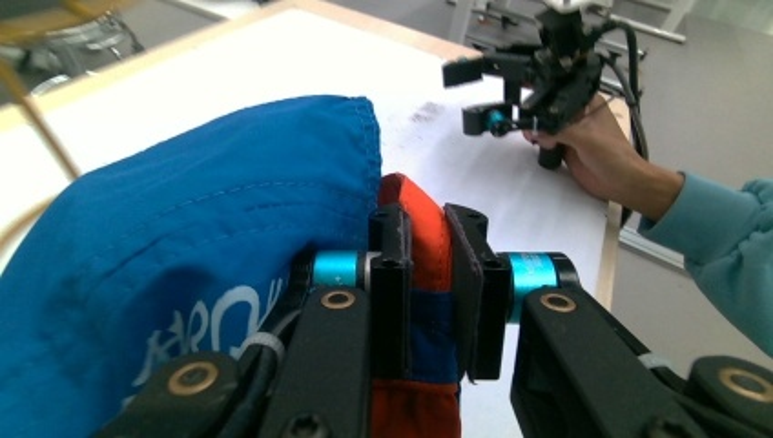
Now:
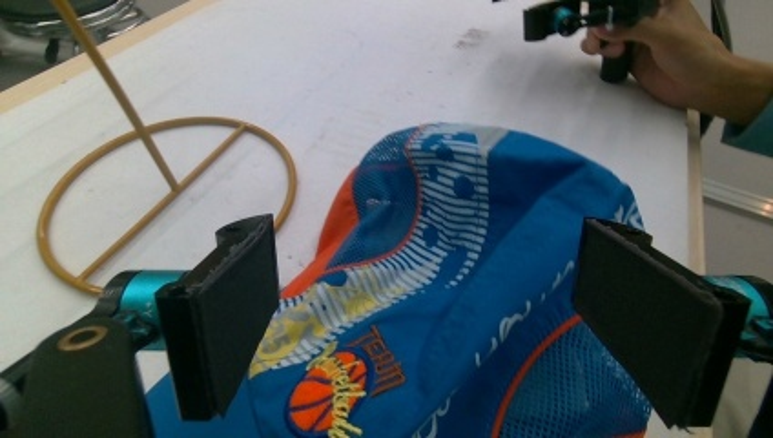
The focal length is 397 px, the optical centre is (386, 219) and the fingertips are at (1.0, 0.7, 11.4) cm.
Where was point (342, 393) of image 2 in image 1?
out of view
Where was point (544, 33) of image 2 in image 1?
[480, 130]
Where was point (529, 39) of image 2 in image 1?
[467, 133]
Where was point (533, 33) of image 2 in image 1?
[470, 129]
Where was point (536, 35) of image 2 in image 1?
[473, 131]
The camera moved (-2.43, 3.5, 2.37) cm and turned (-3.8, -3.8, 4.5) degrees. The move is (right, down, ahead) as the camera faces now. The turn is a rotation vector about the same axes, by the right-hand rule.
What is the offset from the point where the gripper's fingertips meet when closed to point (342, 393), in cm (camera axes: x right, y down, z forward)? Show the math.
Match in image 1: out of view, so can't triangulate
Estimated depth ≈ 16.5 cm
Right of the camera = (x − centre x) × depth ÷ focal length = (342 − 386) × 16.5 ÷ 397 = -1.8 cm
Down from the camera = (y − centre y) × depth ÷ focal length = (393 − 219) × 16.5 ÷ 397 = 7.2 cm
From the fingertips = (right, down, depth) − fingertips = (-1.8, 7.2, 16.5) − (1.0, 0.7, 11.4) = (-2.8, 6.5, 5.1) cm
Is that point where the fingertips would close? no
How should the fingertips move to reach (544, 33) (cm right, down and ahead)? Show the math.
Match in image 1: (480, 130)
Lens distortion: small
Corrected for the turn = (480, 130) rotated by (3.8, 3.8, -4.5) degrees = (502, 92)
Parallax in y = 92 − 33 = 59 px
Pixels from centre = 92 − 219 = -127 px
Depth = (focal length × move down − pixels from centre × move ahead) ÷ parallax = (397 × 3.5 − (-127) × 2.37) ÷ 59 = (1389.5 − (-300.99)) ÷ 59 = 1690.49 ÷ 59 = 28.7 cm
Right of the camera = (x − centre x) × depth ÷ focal length = (544 − 386) × 28.7 ÷ 397 = 11.4 cm
Down from the camera = (y − centre y) × depth ÷ focal length = (33 − 219) × 28.7 ÷ 397 = -13.4 cm
From the fingertips = (right, down, depth) − fingertips = (11.4, -13.4, 28.7) − (1.0, 0.7, 11.4) = (10.4, -14.1, 17.3) cm
Is that point where the fingertips would close? no
